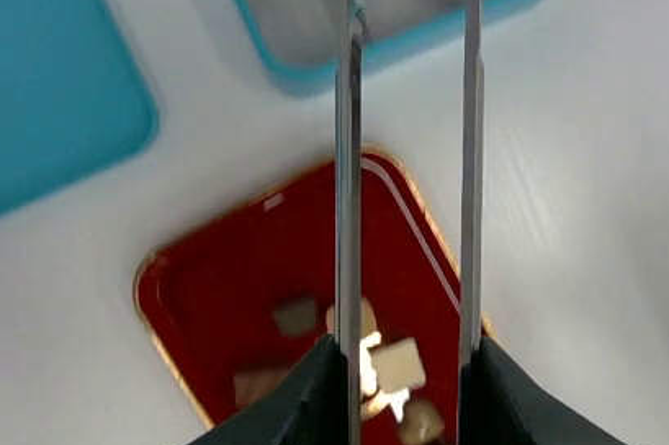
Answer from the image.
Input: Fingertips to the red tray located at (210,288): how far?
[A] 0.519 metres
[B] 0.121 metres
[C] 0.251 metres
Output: C
